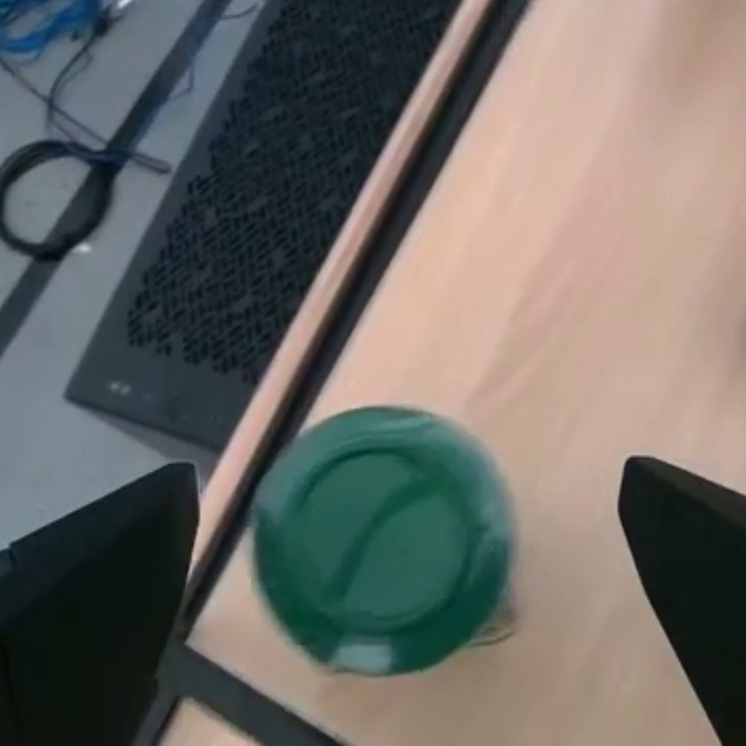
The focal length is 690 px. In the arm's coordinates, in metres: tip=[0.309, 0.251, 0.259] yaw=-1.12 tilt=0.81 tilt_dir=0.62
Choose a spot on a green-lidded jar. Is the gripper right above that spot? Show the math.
Green-lidded jar: at (384, 540)
Spot straight below the gripper: (421, 496)
Offset right in the picture: about -0.005 m
Offset up in the picture: about -0.006 m
Picture right, in the arm's axes = (cos(yaw), sin(yaw)) = (cos(-1.12), sin(-1.12)) = (0.436, -0.900)
Picture up, in the arm's axes = (-sin(yaw), cos(yaw)) = (0.900, 0.436)
Move = offset right * picture right + offset up * picture up = -0.005 * (0.436, -0.900) + (-0.006) * (0.900, 0.436) = (-0.008, 0.002) m
New position = tip + move = (0.309, 0.251) + (-0.008, 0.002) = (0.301, 0.253) m
Length of the move = sqrt((-0.008)^2 + 0.002^2) = 0.008 m
Lined up (within 0.02 m)? 0.008 < 0.02, so yes
